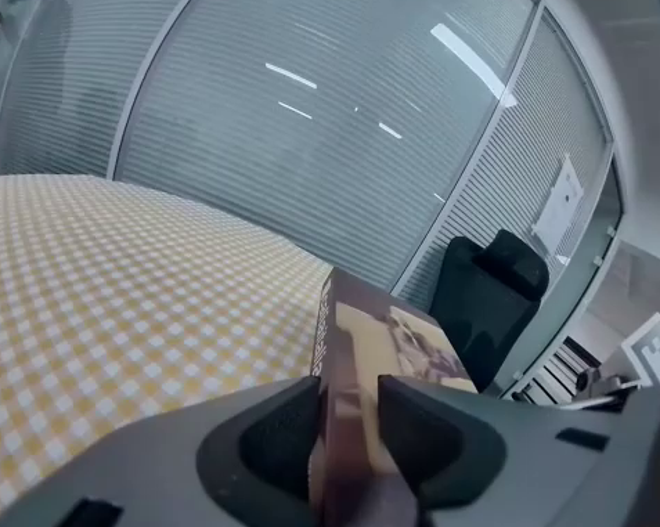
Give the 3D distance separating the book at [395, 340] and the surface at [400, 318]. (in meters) 0.035
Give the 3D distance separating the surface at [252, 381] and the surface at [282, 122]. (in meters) 0.624
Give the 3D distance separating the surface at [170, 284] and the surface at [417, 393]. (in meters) 0.251
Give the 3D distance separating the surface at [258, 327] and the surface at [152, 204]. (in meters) 0.378
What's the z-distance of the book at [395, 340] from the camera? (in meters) 0.146
